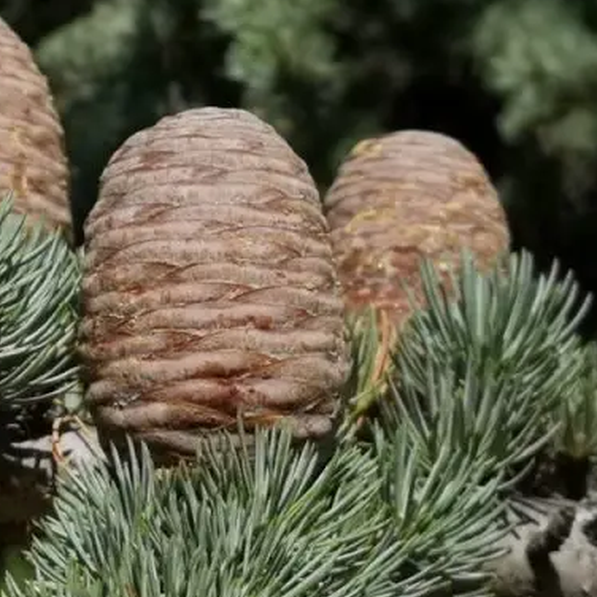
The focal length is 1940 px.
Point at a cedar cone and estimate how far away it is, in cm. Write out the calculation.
Location: (211, 289)
Edges: (202, 108), (215, 435)
Span in the image = √((215 − 202)² + (435 − 108)²) = 327 px
Actual span ≈ 7.0 cm
Depth = focal length × actual span / span in the image = 1940 × 7.0 / 327 = 41.5 cm
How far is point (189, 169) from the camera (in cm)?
42.3
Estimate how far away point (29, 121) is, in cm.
48.4
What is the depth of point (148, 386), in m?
0.411
